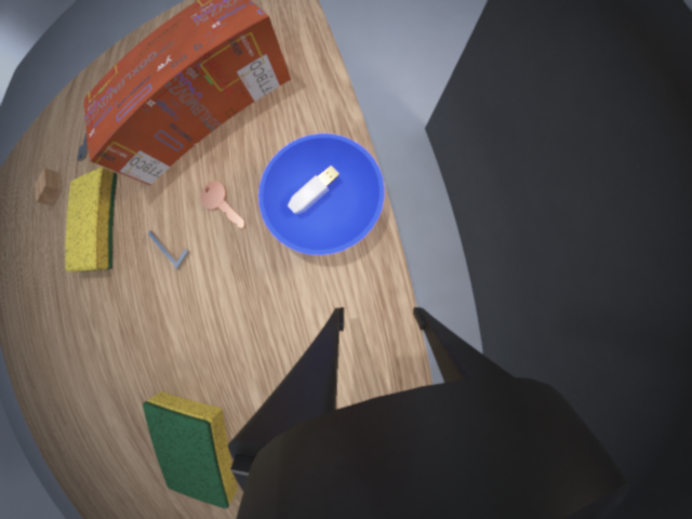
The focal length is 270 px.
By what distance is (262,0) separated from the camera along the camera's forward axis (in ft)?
0.642

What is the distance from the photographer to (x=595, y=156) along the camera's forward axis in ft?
0.817

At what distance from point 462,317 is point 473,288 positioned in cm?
10.6

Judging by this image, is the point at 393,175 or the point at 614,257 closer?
the point at 614,257

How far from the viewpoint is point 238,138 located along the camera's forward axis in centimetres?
19.1

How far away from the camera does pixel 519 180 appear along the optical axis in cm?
45.8

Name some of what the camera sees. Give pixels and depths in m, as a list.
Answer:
- sponge (191, 448): 0.157 m
- bowl (335, 207): 0.183 m
- hex key (168, 252): 0.186 m
- box (182, 87): 0.130 m
- plug (313, 190): 0.172 m

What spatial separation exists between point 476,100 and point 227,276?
0.626 metres

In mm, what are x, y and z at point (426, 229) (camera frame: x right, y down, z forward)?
(264, -98, 865)

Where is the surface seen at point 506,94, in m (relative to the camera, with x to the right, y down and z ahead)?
(0.309, -0.318, 0.394)

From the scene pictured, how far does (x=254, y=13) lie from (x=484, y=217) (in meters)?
0.688

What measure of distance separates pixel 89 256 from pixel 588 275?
0.645 meters

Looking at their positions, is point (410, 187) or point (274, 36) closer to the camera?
point (274, 36)

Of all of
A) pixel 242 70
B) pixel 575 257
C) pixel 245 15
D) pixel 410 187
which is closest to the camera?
pixel 245 15

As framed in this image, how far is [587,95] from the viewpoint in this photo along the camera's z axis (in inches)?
8.56

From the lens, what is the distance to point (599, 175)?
253 millimetres

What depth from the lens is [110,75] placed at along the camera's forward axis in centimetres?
12.1

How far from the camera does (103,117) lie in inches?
4.69
